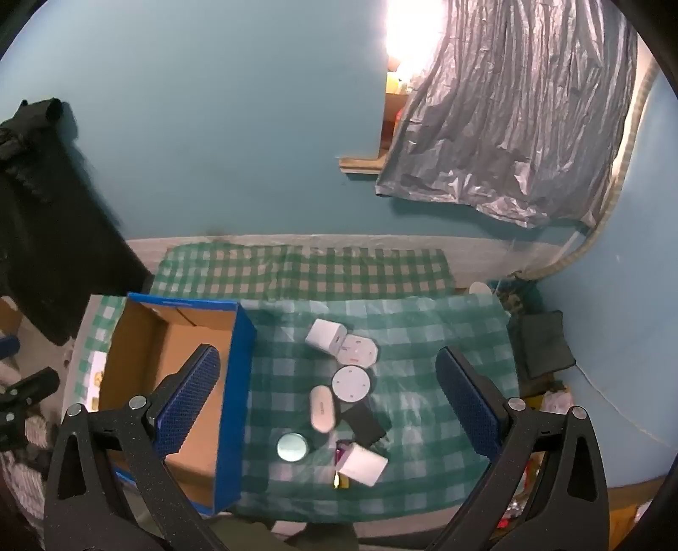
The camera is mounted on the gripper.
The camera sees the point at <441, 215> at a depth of 84 centimeters.
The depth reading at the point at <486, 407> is 7 centimeters.
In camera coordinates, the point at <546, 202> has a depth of 55 centimeters.
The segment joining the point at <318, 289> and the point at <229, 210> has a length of 42 centimeters.
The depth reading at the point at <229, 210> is 85 centimeters.
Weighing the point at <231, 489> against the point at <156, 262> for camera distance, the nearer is the point at <231, 489>.
